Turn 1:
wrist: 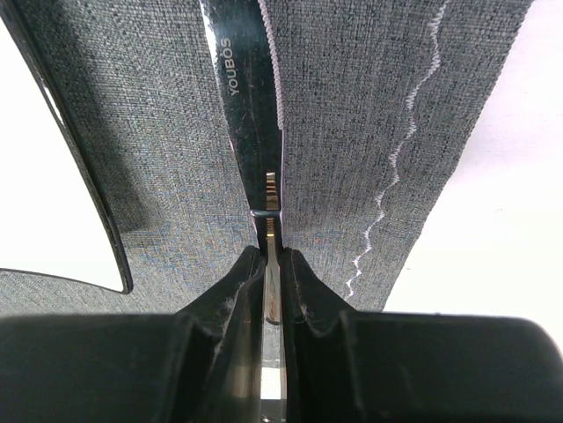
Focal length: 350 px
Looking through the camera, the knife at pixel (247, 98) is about 99 millimetres away.
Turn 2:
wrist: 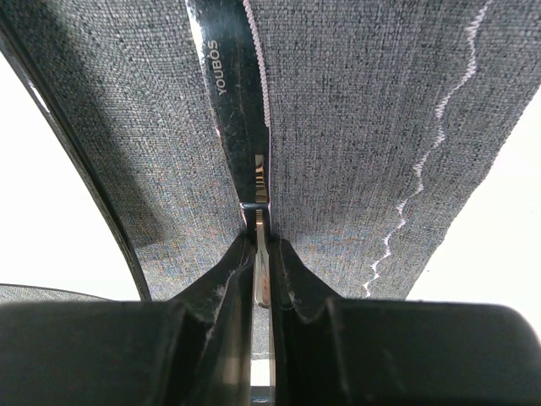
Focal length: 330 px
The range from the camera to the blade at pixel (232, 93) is 91 millimetres.
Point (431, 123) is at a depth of 98 millimetres.
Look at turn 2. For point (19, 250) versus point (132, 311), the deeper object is point (19, 250).
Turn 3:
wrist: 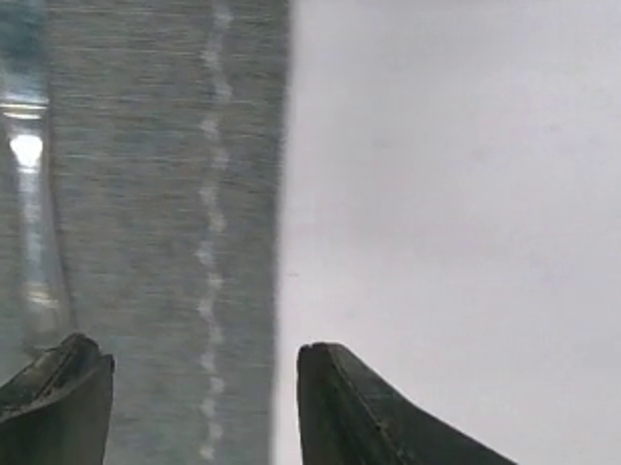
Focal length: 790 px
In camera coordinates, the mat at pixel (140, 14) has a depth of 225 millimetres.
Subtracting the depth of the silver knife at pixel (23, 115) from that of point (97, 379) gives -94 millimetres.
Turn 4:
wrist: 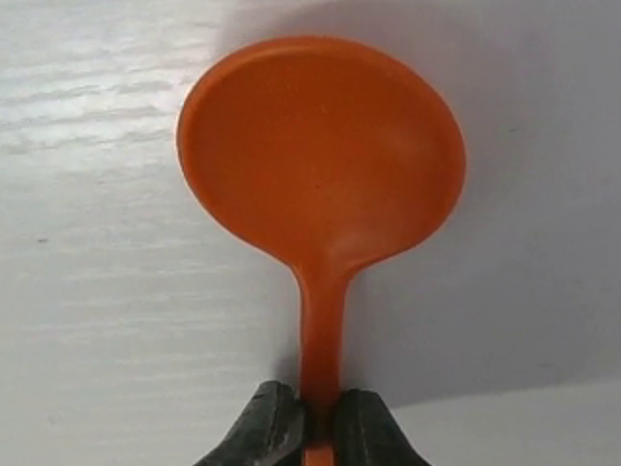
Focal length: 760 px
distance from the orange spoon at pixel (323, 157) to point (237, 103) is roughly 14 millimetres
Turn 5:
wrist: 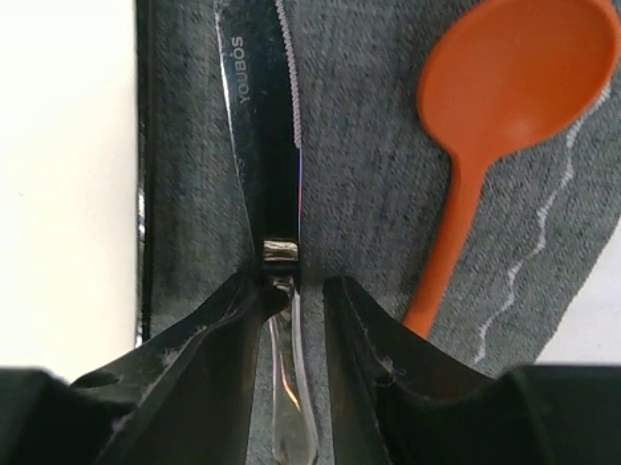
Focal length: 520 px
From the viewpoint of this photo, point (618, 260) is 157 millimetres away.
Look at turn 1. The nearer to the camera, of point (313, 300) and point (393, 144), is point (313, 300).
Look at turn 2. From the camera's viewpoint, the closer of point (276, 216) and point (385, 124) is point (385, 124).
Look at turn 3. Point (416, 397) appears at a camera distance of 310 millimetres.
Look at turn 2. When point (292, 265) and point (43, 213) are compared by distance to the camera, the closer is point (292, 265).
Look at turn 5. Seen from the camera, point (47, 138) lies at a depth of 108 millimetres.
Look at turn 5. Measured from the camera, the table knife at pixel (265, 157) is 125 millimetres away.
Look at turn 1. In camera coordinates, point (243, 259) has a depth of 122 millimetres.
